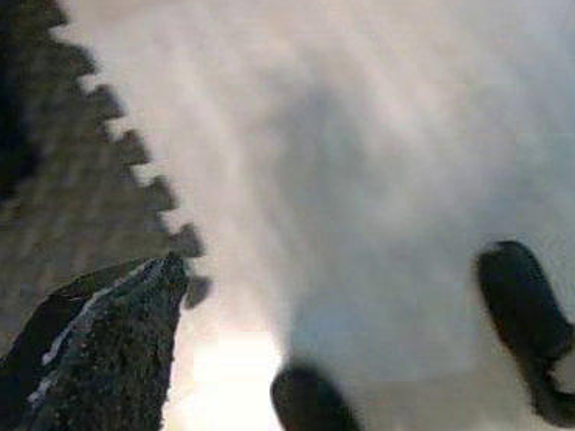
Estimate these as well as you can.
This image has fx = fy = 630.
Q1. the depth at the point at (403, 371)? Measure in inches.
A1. ~24.1 inches

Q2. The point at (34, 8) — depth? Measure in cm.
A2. ~65.4 centimetres

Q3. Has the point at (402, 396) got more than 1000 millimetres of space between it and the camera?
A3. no

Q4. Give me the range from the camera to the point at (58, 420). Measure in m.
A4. ~0.066 metres

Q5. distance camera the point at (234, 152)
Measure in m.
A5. ~0.636 metres

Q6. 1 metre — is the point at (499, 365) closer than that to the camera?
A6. yes

